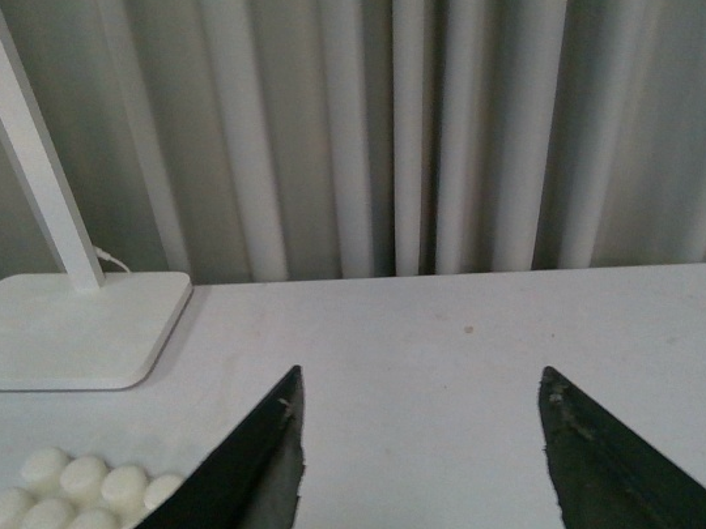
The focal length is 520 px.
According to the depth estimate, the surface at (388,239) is 62.0cm from the camera.
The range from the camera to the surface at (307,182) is 59.4cm.
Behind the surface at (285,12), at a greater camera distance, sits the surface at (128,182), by 10.0cm.
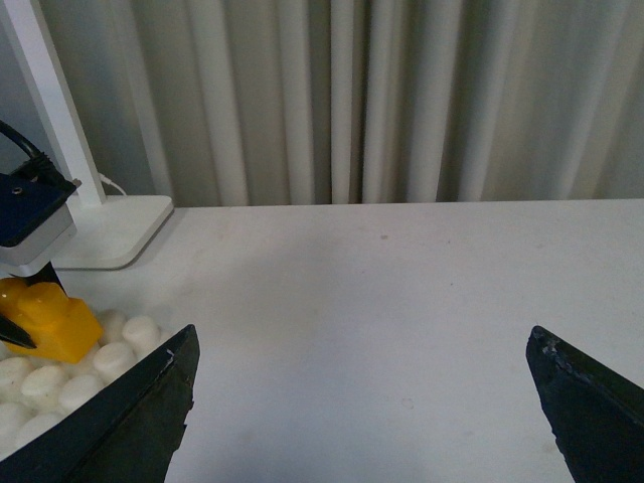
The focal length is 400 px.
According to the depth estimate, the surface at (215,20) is 48.4cm from the camera.
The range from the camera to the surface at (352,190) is 61.6cm.
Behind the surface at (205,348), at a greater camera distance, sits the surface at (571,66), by 19.5cm.
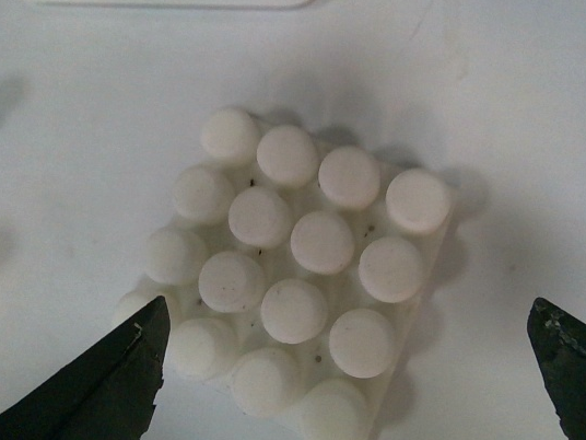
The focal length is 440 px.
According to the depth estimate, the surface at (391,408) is 20.2cm from the camera.
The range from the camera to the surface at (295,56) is 25.6cm.
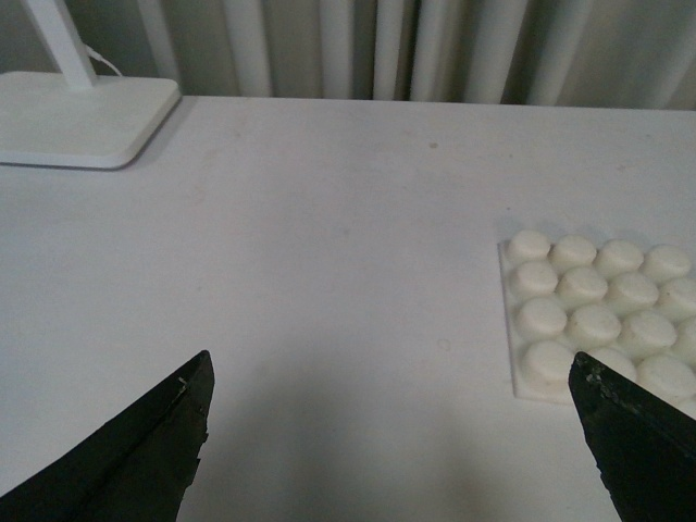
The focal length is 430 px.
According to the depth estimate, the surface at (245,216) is 36.5cm from the camera.
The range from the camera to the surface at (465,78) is 52.8cm.
